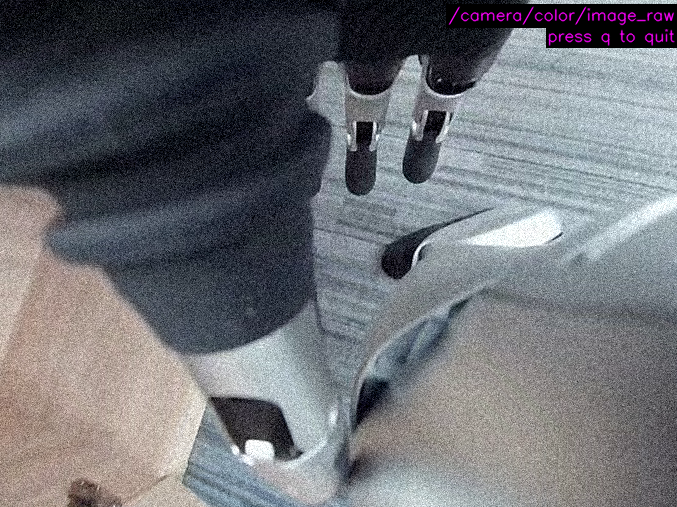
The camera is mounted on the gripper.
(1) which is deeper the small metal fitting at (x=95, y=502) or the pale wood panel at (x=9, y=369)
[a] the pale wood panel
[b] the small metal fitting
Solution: a
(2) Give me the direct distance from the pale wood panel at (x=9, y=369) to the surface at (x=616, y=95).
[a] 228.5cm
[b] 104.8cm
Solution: b
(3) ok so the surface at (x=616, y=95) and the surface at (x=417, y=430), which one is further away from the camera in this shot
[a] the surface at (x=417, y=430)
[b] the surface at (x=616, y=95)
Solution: b
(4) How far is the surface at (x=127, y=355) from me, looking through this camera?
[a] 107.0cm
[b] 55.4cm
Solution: b
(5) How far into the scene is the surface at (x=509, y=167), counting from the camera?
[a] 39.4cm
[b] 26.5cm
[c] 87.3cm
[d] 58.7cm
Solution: d
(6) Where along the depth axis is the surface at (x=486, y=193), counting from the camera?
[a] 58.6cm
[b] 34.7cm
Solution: a
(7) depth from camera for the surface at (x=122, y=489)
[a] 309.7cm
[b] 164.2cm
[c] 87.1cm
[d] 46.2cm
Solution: d
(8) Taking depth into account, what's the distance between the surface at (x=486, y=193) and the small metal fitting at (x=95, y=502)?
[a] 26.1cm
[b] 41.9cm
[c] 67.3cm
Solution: c
